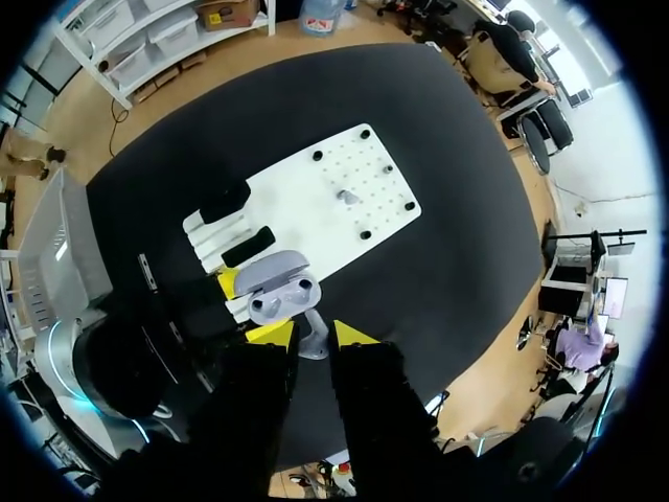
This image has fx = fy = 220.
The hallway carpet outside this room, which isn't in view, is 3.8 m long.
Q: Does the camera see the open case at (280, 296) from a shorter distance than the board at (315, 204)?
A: Yes.
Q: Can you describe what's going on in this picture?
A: A robot gripper with yellow tips reaches over a dark work surface in a busy room seen through a fisheye lens. Various objects are laid out on the surface, and shelves stand off to one side. A few people can be seen around the edges of the room.
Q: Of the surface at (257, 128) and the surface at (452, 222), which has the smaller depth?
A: The surface at (257, 128).
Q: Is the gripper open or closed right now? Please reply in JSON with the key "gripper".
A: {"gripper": "open"}
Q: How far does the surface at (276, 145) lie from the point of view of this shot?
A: 10.9 inches.
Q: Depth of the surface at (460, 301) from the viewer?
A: 12.4 inches.
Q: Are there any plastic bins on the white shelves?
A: Yes, there are.
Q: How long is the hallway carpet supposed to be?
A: The hallway carpet is 3.8 m long.
